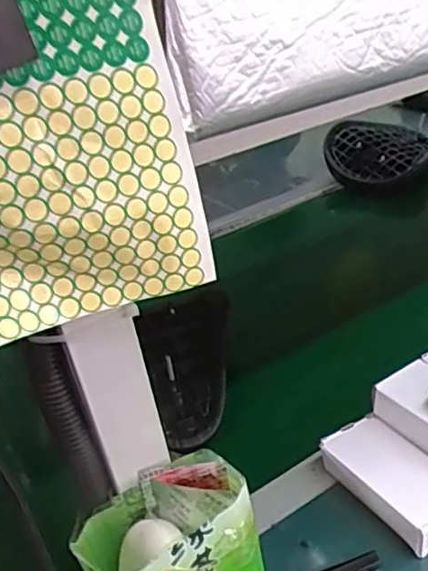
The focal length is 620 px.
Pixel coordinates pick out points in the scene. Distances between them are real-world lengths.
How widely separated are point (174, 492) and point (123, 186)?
196mm

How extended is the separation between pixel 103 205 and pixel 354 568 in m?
0.338

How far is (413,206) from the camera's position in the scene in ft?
4.322

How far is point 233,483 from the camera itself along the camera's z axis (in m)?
0.405

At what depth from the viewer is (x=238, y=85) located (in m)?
0.367

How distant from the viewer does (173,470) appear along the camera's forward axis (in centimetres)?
40.6

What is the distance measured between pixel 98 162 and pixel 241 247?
0.815m

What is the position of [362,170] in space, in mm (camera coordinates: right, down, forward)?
(292, -224, 1212)

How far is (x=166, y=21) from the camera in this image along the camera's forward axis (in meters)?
0.330

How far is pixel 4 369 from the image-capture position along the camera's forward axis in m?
0.873

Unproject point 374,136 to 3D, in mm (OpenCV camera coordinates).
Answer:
(330, -302, 1272)

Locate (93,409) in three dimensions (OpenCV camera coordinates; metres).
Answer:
(-0.073, 0.076, 0.375)

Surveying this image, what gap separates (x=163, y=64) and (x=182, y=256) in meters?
0.095

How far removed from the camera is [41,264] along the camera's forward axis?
31.7 cm

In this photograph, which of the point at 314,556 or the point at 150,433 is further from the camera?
the point at 314,556

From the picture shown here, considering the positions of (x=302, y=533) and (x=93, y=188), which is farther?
(x=302, y=533)

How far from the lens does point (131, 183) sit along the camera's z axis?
1.039 feet

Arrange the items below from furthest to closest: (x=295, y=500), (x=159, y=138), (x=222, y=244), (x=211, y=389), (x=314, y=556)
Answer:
(x=222, y=244), (x=211, y=389), (x=295, y=500), (x=314, y=556), (x=159, y=138)

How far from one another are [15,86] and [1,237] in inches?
2.66

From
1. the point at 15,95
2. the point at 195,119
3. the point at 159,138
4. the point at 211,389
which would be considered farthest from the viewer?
the point at 211,389

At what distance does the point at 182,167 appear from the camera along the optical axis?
32.4 cm

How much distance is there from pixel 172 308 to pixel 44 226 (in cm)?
47.3

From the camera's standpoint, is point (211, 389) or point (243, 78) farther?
point (211, 389)
